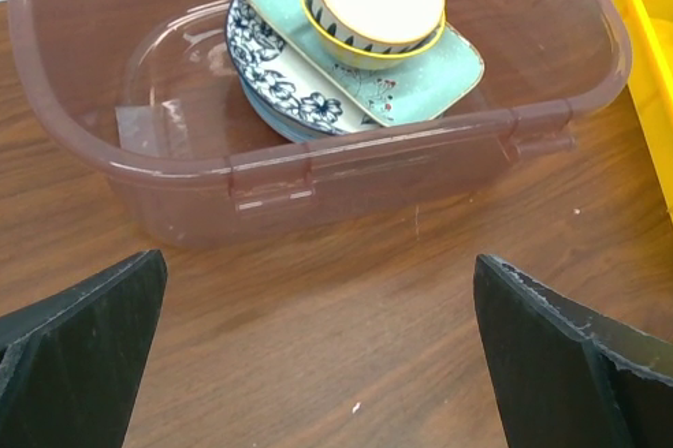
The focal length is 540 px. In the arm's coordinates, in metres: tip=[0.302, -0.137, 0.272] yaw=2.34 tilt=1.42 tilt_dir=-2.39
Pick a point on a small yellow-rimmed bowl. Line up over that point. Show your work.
Small yellow-rimmed bowl: pixel (348, 55)
Where the gripper would land: (275, 420)
Gap right in the picture ~ 0.035 m
Gap up in the picture ~ 0.250 m
Picture right, in the arm's axes = (cos(yaw), sin(yaw)) = (cos(2.34), sin(2.34)) = (-0.696, 0.718)
Picture up, in the arm's axes = (-sin(yaw), cos(yaw)) = (-0.718, -0.696)
Move = gap right * picture right + gap up * picture up = 0.035 * (-0.696, 0.718) + 0.250 * (-0.718, -0.696) = (-0.204, -0.149) m
Target = tip + move = (0.302, -0.137) + (-0.204, -0.149) = (0.098, -0.286) m
Length of the move = sqrt((-0.204)**2 + (-0.149)**2) = 0.253 m
Already lined up (within 0.02 m)? 0.253 >= 0.02, so no
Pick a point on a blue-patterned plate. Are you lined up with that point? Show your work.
Blue-patterned plate: pixel (290, 86)
Where the gripper would land: (275, 420)
Gap right in the picture ~ -0.008 m, ignoring height (the point only appears right of the landing spot because of the viewpoint)
Gap up in the picture ~ 0.255 m
Picture right, in the arm's axes = (cos(yaw), sin(yaw)) = (cos(2.34), sin(2.34)) = (-0.696, 0.718)
Picture up, in the arm's axes = (-sin(yaw), cos(yaw)) = (-0.718, -0.696)
Move = gap right * picture right + gap up * picture up = -0.008 * (-0.696, 0.718) + 0.255 * (-0.718, -0.696) = (-0.178, -0.183) m
Target = tip + move = (0.302, -0.137) + (-0.178, -0.183) = (0.124, -0.320) m
Length of the move = sqrt((-0.178)**2 + (-0.183)**2) = 0.255 m
Lined up (within 0.02 m)? 0.255 >= 0.02, so no
